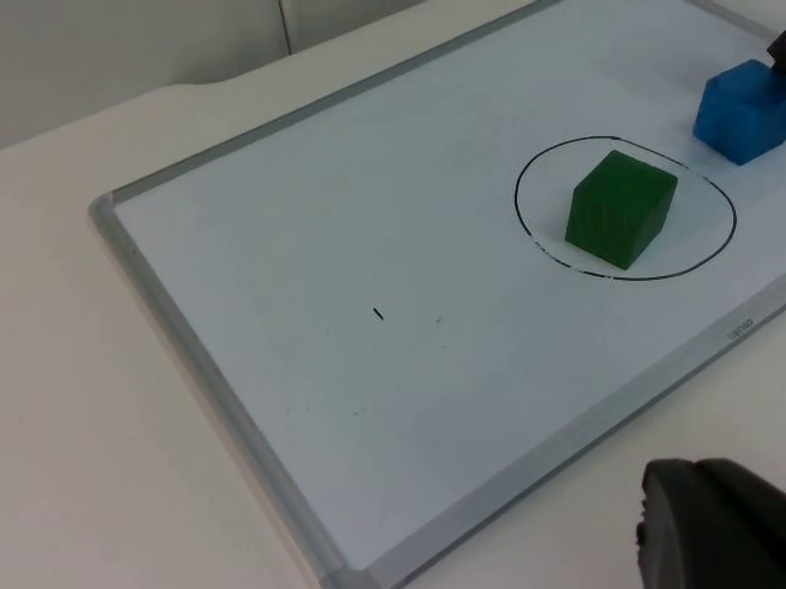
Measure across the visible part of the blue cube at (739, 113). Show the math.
True span ≈ 7.5 cm
Edge pixels: (739, 65), (739, 165)
Span in pixels = 165 − 65 = 100 px
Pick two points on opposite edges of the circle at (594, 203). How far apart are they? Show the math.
True span ≈ 15.7 cm
Edge pixels: (519, 176), (724, 250)
Span in pixels = √((724 − 519)² + (250 − 176)²) = 218 px
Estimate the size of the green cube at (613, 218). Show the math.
True span ≈ 6.7 cm
Edge pixels: (596, 254), (642, 162)
Span in pixels = √((642 − 596)² + (254 − 162)²) = 103 px
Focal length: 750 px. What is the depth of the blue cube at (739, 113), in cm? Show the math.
Distance = focal length × true span / span in pixels = 750 × 7.5 / 100 = 56.2 cm
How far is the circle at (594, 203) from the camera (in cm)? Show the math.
Distance = focal length × true span / span in pixels = 750 × 15.7 / 218 = 54.0 cm
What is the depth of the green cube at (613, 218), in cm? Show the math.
Distance = focal length × true span / span in pixels = 750 × 6.7 / 103 = 48.8 cm
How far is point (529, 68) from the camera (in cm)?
68.1
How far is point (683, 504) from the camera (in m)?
0.101
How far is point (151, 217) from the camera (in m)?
0.585
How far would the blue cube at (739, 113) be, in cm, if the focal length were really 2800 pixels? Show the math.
Distance = focal length × true span / span in pixels = 2800 × 7.5 / 100 = 210.0 cm
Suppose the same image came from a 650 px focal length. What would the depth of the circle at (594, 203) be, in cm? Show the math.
Distance = focal length × true span / span in pixels = 650 × 15.7 / 218 = 46.8 cm
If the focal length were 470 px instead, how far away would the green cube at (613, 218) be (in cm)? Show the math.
Distance = focal length × true span / span in pixels = 470 × 6.7 / 103 = 30.6 cm
